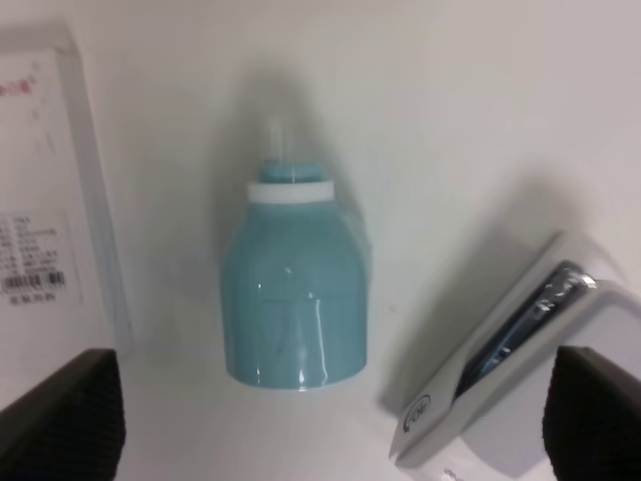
(1) distance gripper fingertips→the stapler seen at (x=521, y=381), in millimeters?
Solution: About 145 millimeters
(2) Is the pencil sharpener seen at (x=291, y=302) rightward of where the gripper currently is? True or false?
Solution: False
(3) depth from camera for the pencil sharpener seen at (x=291, y=302)
Give it in millimeters.
Solution: About 219 millimeters
